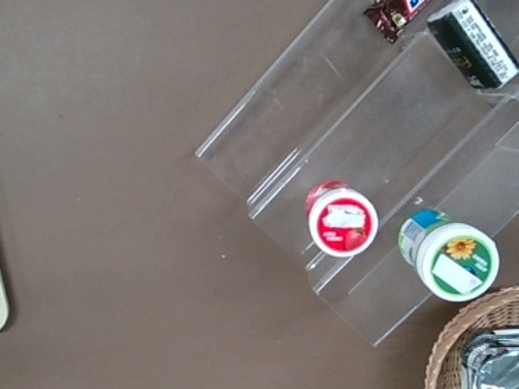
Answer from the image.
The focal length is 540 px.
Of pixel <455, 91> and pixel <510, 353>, pixel <510, 353> is higher.
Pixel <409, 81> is 0.8 in above the tabletop.
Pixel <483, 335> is 2.3 in above the tabletop.
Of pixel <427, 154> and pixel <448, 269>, pixel <448, 269> is higher.
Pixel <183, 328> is 0.0 in above the tabletop.
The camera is 23.3 in above the tabletop.
